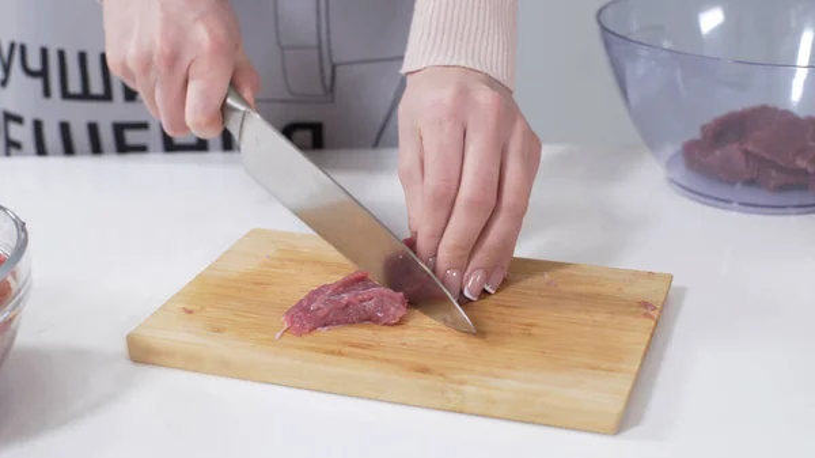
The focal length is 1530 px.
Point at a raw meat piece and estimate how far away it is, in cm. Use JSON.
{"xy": [345, 306], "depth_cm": 91.0}
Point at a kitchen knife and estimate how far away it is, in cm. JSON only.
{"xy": [337, 214], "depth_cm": 93.4}
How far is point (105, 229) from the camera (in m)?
1.08
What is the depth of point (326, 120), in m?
1.24
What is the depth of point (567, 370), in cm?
86.1
